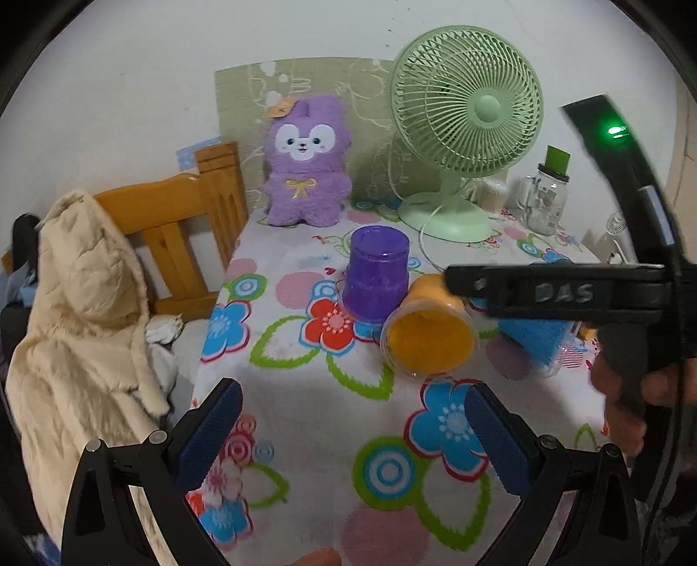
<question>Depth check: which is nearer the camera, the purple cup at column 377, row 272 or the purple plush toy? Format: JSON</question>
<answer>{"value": "purple cup"}</answer>
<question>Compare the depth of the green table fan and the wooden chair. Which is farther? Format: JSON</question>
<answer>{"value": "wooden chair"}</answer>
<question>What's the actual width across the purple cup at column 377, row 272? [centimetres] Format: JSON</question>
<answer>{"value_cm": 5.8}</answer>
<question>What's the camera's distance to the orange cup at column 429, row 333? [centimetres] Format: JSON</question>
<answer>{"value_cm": 21.5}</answer>
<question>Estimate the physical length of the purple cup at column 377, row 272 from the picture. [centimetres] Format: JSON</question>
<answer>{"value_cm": 9.3}</answer>
